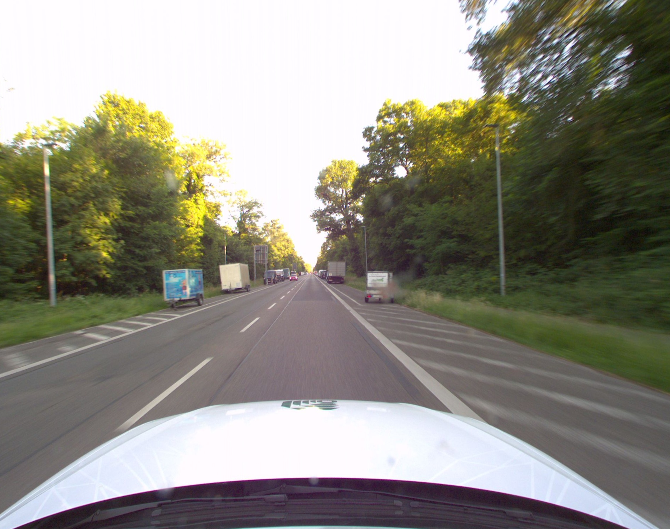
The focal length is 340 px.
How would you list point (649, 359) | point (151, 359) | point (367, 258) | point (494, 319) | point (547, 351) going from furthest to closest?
point (367, 258) > point (494, 319) > point (547, 351) > point (151, 359) > point (649, 359)

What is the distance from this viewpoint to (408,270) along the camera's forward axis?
44815mm

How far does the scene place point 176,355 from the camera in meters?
6.62

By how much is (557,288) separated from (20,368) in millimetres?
16536

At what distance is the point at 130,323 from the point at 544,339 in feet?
43.5

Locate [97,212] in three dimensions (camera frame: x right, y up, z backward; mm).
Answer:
(-16012, 3443, -21614)

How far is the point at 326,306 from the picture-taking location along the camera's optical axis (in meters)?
16.0

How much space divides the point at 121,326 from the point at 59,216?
45.4ft

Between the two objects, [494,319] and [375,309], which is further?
[375,309]

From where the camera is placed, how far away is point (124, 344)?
26.2 feet

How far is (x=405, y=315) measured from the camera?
499 inches

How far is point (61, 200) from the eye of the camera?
63.7 feet

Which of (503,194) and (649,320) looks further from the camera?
(503,194)

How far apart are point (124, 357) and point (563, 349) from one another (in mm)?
8673

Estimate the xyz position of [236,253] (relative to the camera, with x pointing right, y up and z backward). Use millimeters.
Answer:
(-17044, 1903, -56819)

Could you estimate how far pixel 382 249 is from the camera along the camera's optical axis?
4242cm

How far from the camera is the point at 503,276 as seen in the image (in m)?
19.5

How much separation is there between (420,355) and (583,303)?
8.54 meters

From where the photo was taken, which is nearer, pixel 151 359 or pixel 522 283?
pixel 151 359

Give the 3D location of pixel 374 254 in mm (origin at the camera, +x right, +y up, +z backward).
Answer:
(4893, 1290, -44273)

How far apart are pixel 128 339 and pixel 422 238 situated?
24136 mm

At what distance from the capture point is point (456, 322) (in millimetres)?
10805

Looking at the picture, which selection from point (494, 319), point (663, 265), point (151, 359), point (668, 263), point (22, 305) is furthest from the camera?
point (22, 305)
